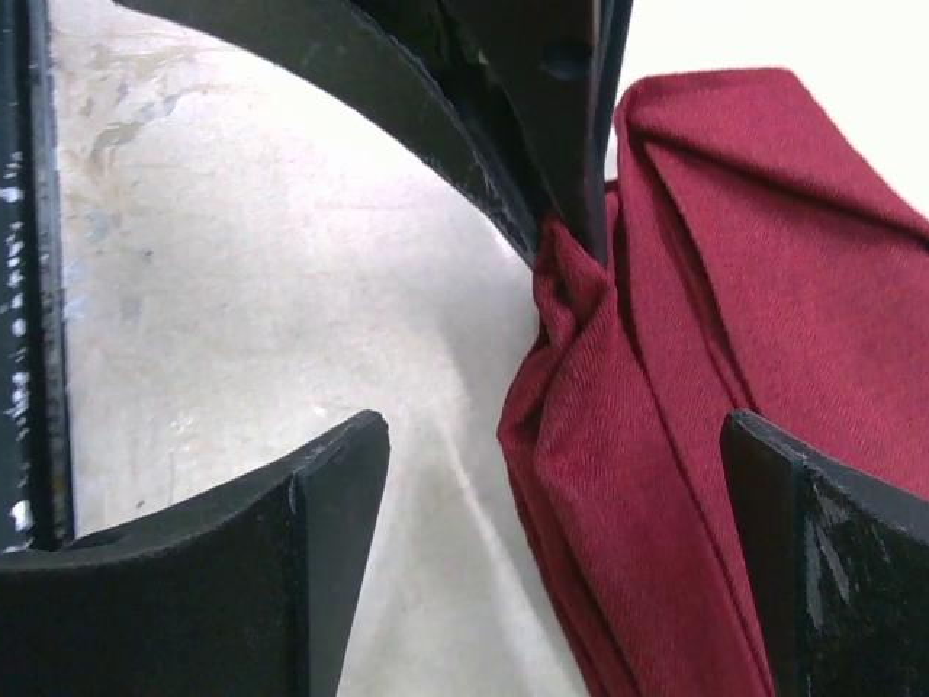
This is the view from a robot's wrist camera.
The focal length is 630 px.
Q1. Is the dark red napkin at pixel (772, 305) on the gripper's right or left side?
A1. right

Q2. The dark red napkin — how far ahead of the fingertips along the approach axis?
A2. around 0.048 m

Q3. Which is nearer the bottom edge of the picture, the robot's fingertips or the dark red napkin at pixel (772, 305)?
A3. the robot's fingertips

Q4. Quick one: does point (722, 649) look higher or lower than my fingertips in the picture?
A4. lower

